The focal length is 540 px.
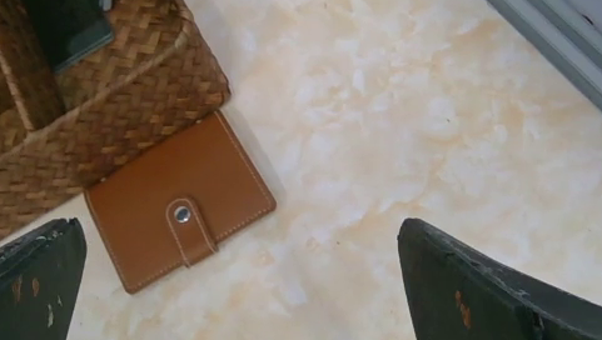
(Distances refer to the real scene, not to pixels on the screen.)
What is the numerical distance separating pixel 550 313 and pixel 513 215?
24.5 centimetres

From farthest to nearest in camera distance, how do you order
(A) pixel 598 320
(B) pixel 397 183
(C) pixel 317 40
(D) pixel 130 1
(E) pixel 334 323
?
(D) pixel 130 1
(C) pixel 317 40
(B) pixel 397 183
(E) pixel 334 323
(A) pixel 598 320

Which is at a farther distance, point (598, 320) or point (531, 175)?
point (531, 175)

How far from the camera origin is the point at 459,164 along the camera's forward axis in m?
0.332

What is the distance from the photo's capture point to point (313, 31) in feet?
1.229

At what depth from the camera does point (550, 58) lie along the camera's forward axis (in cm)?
34.9

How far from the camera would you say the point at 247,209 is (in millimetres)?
324

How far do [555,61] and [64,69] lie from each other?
33.6 centimetres

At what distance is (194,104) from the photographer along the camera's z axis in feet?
1.109

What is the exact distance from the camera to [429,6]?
1.213ft

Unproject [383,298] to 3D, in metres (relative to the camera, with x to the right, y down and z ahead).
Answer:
(0.045, 0.072, 0.311)

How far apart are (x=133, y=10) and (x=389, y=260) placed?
259 mm

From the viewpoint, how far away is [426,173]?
1.089ft

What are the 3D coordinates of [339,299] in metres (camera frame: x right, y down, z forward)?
(0.021, 0.074, 0.314)

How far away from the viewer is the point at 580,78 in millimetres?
342

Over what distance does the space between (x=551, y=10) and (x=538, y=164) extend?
4.17 inches

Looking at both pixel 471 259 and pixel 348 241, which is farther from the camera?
pixel 348 241
